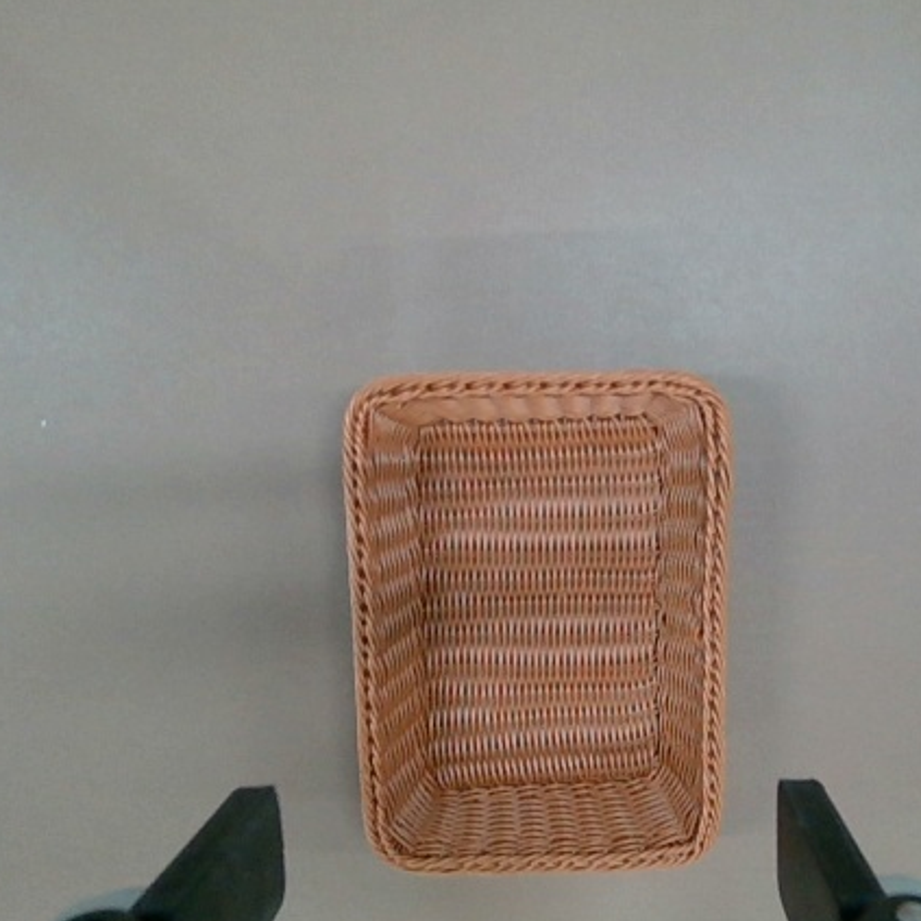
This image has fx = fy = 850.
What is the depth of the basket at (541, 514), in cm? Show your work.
Real size ≈ 33.0 cm
Opposite edges: (535, 376), (541, 870)
Size in the image = √((541 − 535)² + (870 − 376)²) = 494 px
Distance from the camera = focal length × real size ÷ size in the image = 850 × 33.0 ÷ 494 = 56.8 cm
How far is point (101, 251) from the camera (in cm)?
56.5
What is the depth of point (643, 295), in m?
0.575
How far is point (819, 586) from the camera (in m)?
0.606
